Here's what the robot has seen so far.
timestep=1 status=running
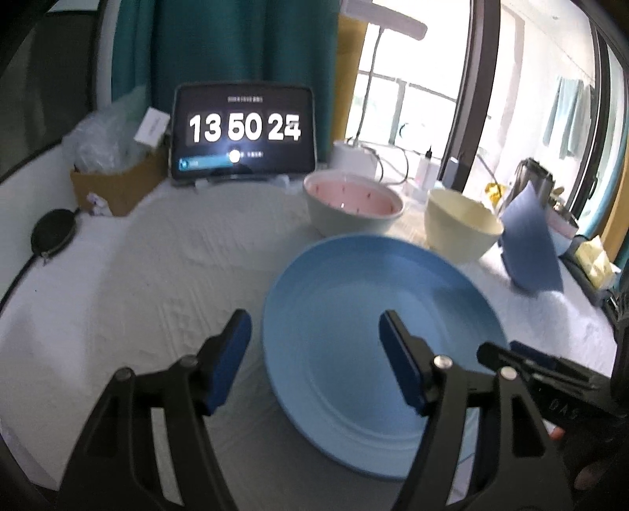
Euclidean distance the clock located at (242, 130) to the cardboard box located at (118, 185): 208 millimetres
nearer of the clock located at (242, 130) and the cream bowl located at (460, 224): the cream bowl
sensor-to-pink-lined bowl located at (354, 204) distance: 315 millimetres
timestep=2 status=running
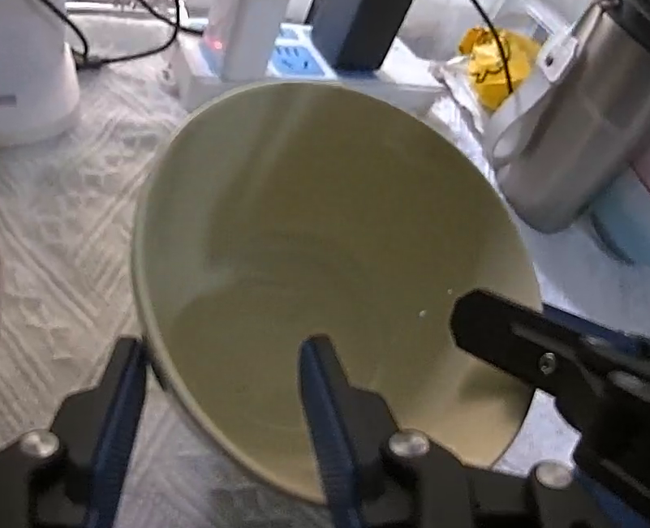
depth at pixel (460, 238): 162 millimetres
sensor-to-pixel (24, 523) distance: 54 millimetres
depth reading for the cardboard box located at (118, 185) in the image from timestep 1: 224 millimetres
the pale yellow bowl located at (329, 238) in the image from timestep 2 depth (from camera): 174 millimetres
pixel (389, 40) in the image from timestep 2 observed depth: 286 millimetres
